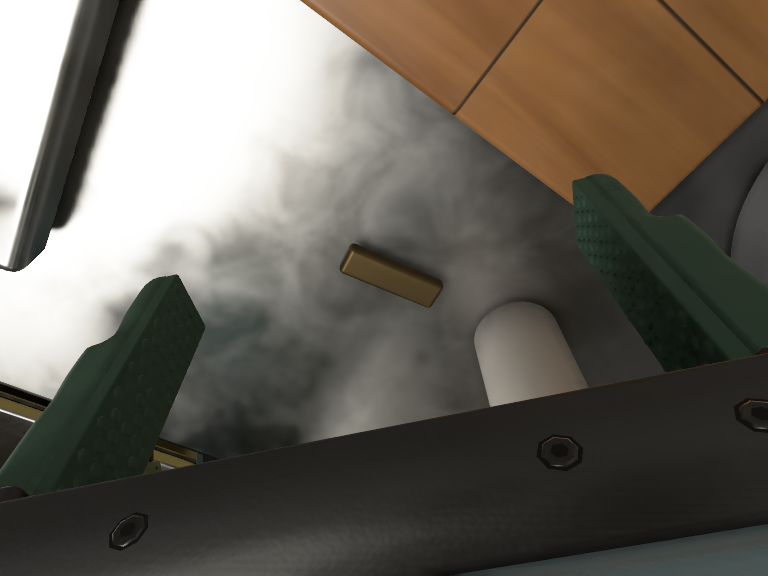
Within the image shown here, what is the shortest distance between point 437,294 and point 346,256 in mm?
77

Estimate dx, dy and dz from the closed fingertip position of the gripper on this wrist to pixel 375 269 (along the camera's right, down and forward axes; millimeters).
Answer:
(-4, -5, 249)

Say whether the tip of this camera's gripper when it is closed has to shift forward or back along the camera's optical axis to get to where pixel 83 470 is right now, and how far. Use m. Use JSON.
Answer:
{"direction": "back", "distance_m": 0.052}

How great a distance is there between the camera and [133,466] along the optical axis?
0.114 meters

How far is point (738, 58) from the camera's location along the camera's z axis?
327 mm

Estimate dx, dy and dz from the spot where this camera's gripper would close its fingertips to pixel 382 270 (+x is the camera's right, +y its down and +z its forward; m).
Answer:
(0.001, -0.005, 0.250)

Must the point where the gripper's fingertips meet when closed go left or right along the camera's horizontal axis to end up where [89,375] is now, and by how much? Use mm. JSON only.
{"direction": "left", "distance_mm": 62}

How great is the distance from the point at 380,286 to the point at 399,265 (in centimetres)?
2.2

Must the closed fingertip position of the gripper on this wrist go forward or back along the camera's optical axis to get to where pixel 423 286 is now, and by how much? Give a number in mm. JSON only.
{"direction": "forward", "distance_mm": 258}

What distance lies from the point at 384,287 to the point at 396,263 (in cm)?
2.1

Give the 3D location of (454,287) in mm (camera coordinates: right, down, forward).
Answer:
(56, 0, 427)

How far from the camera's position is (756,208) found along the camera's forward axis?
374 millimetres

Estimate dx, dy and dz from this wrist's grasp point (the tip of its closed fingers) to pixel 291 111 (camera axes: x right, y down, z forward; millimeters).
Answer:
(-58, -107, 198)

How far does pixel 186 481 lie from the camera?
0.067m

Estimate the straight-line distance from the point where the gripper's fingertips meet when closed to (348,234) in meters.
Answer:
0.251

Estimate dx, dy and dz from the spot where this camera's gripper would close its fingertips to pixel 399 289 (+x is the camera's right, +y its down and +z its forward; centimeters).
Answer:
(1.4, 1.0, 25.9)

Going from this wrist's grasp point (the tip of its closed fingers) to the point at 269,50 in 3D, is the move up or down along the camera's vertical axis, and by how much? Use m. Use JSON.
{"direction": "up", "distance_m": 0.138}

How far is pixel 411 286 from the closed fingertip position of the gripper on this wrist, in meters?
0.259

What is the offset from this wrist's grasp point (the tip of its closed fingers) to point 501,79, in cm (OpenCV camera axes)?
(7.5, -12.0, 17.8)

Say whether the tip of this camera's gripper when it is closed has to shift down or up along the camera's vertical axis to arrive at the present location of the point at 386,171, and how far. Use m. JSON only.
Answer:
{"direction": "up", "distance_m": 0.073}
